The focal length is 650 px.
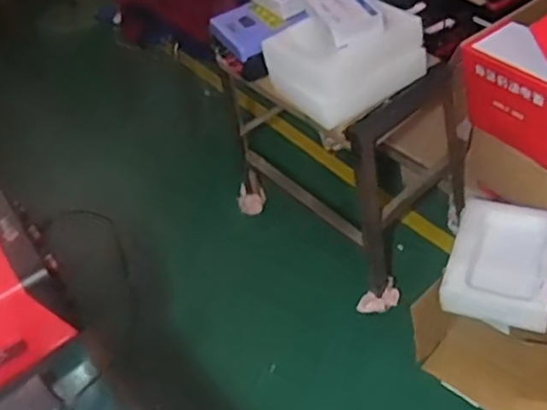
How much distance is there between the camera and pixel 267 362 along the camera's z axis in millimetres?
1584

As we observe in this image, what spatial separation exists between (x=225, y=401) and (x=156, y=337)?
0.677 feet

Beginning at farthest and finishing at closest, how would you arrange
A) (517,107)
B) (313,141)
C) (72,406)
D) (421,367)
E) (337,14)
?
(313,141)
(421,367)
(517,107)
(337,14)
(72,406)

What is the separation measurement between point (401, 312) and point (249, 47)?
2.563 feet

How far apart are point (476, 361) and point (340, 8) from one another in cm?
89.9

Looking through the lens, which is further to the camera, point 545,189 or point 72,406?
point 545,189

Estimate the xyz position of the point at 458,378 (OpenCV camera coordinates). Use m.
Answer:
(0.438, 0.403, 1.576)

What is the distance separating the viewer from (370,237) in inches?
64.06

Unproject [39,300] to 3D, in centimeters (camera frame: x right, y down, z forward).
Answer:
(-30.4, 12.1, 91.4)

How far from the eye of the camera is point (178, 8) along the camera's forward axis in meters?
2.04

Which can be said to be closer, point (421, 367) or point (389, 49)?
point (389, 49)

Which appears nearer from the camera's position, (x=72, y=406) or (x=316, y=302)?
(x=72, y=406)

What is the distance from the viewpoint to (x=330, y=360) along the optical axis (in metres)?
1.62

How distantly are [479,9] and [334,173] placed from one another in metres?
0.79

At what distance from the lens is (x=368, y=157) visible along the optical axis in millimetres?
1449

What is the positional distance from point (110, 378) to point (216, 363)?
0.774ft

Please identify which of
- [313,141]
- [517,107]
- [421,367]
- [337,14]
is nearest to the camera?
[337,14]

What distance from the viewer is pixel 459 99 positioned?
169.0cm

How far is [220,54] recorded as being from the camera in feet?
5.34

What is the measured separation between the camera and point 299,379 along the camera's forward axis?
1.57 metres

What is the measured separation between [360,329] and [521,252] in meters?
0.46

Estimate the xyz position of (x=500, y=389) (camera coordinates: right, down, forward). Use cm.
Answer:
(52.8, 42.1, 153.9)

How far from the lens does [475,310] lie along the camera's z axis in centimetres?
139.5
